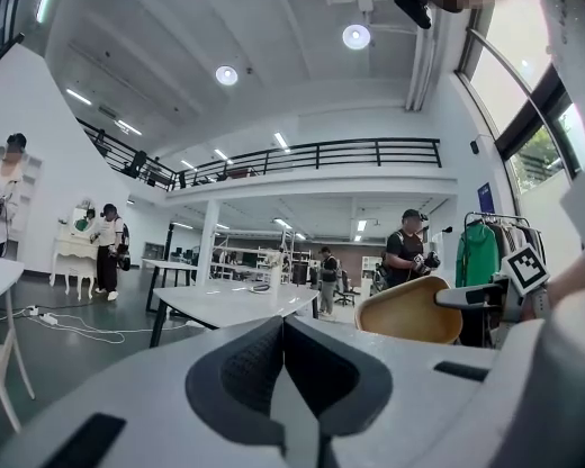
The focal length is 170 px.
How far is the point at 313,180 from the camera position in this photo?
10.641ft

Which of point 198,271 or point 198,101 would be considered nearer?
point 198,271

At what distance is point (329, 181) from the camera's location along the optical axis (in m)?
3.156

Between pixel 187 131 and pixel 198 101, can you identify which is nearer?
pixel 198 101

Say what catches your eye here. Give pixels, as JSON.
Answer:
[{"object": "container", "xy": [412, 312]}]

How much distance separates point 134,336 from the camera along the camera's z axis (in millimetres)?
1159

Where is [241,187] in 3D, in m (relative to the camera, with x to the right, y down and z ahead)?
(-1.175, -1.088, 3.736)

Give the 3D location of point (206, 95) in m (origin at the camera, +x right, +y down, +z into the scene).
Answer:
(-2.715, -4.551, 4.184)

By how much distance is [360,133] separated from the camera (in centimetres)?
399.6

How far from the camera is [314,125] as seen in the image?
4264mm

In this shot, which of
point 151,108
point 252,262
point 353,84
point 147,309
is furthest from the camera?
point 252,262

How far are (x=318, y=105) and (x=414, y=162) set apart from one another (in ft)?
9.071

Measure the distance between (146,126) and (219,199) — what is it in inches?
209.70

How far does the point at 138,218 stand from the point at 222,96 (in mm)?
4933

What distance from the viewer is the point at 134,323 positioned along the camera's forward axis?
4.509ft

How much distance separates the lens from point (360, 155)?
3.281m

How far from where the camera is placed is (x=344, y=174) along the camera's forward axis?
3001 mm

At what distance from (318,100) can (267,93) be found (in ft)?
5.322
